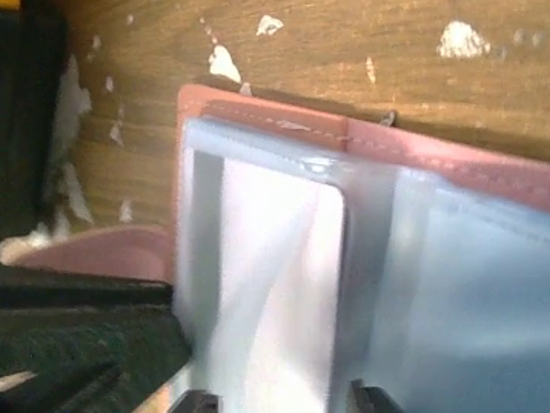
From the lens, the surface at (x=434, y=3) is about 9 centimetres away.
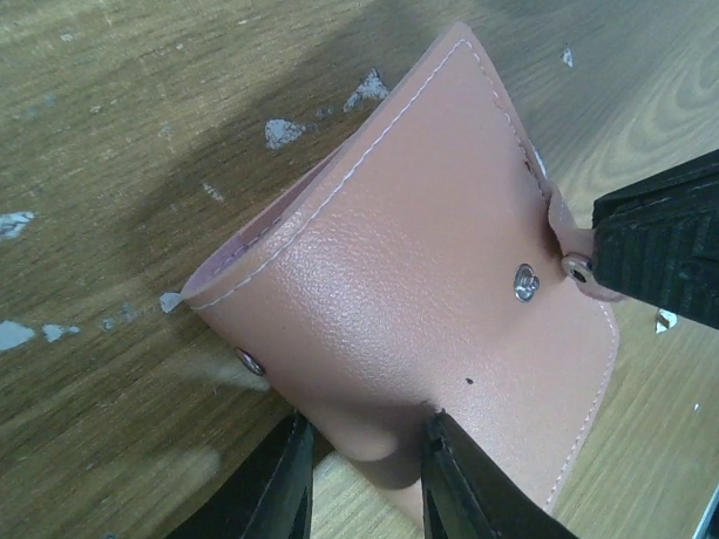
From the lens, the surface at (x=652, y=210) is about 8 centimetres away.
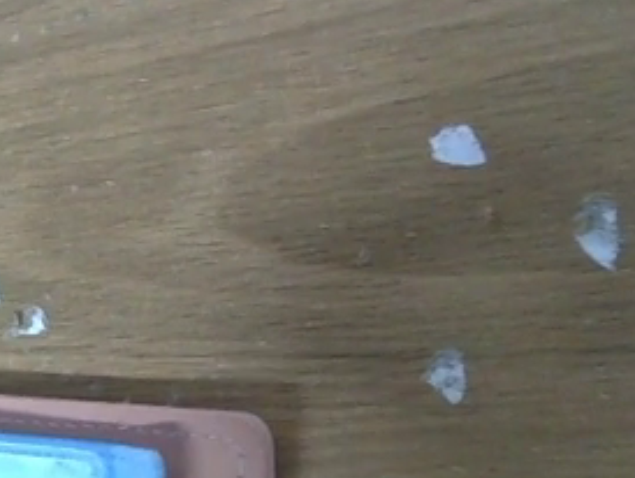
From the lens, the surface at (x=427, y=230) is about 13 centimetres away.
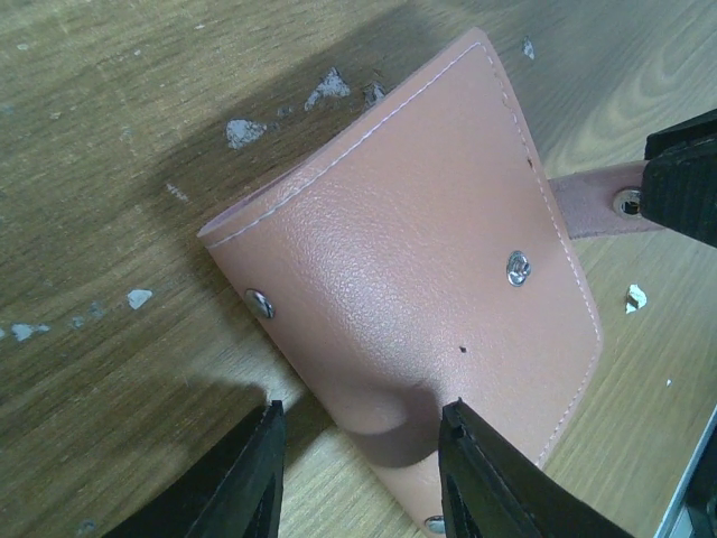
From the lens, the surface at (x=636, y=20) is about 18 centimetres away.
